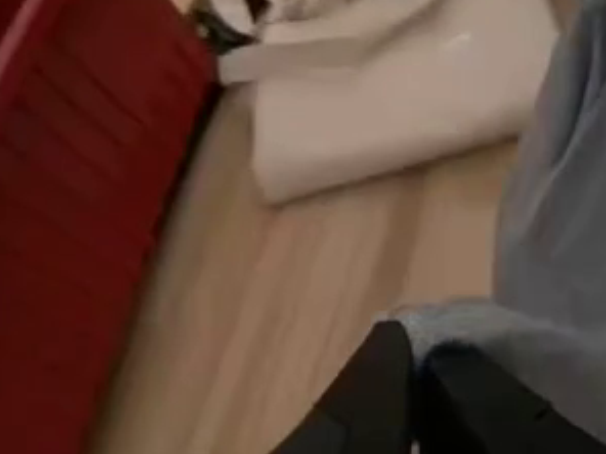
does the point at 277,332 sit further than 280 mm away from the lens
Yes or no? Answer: yes
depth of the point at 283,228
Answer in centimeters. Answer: 60.9
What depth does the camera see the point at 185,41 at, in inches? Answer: 26.3
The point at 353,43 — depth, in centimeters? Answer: 63.8
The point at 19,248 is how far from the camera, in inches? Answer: 19.3
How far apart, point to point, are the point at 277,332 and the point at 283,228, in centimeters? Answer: 10.2
